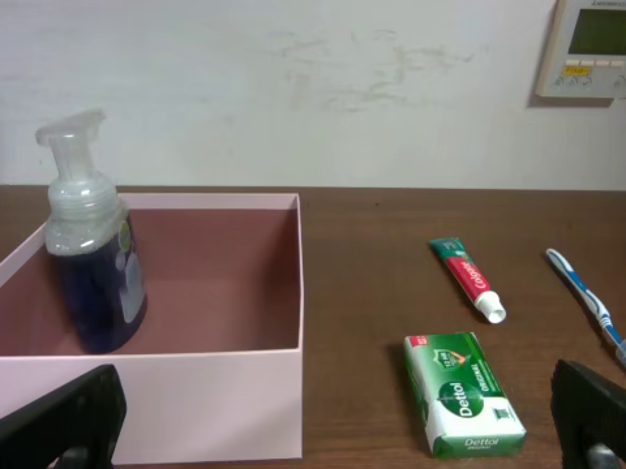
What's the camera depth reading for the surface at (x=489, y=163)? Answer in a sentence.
The surface at (x=489, y=163) sits 62.6 cm from the camera.
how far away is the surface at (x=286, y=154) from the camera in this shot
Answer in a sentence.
The z-distance from the camera to the surface at (x=286, y=154) is 60.8 cm.
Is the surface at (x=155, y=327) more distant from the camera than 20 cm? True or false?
True.
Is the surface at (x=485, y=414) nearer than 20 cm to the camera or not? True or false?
False.
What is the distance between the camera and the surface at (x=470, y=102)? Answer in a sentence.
From the viewpoint of this photo, the surface at (x=470, y=102) is 58.0 cm away.
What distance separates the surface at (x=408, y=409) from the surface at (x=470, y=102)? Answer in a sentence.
The Euclidean distance from the surface at (x=408, y=409) to the surface at (x=470, y=102) measures 44.8 cm.
